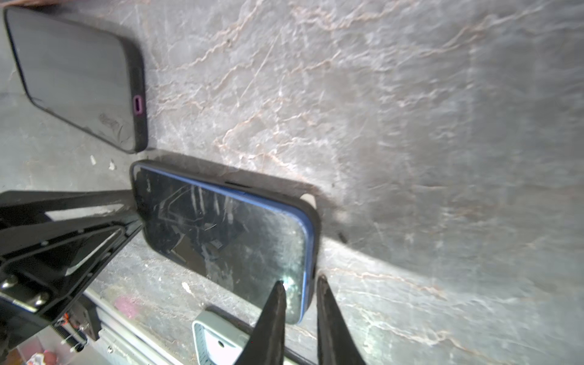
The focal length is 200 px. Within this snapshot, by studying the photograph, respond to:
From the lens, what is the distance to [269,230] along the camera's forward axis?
11.2 centimetres

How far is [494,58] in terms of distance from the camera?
71 mm

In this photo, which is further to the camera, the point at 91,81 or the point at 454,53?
the point at 91,81

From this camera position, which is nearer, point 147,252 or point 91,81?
point 91,81

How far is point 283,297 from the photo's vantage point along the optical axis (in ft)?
0.28

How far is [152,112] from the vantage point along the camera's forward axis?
146 millimetres

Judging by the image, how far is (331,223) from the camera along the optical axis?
0.11 m

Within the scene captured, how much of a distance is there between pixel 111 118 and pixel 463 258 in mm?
230

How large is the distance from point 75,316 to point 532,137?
0.54 m

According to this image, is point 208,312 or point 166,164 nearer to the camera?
point 166,164

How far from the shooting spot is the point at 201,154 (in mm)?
138

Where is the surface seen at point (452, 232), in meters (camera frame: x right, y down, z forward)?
(0.067, 0.024, 0.091)

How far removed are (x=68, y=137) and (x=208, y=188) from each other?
196 mm

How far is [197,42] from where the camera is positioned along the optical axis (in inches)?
4.58

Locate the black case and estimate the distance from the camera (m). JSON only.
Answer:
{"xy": [262, 192], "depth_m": 0.122}

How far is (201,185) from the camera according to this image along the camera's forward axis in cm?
12.5

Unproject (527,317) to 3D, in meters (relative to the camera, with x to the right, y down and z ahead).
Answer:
(0.097, 0.057, 0.088)

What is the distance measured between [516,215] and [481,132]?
0.03 meters
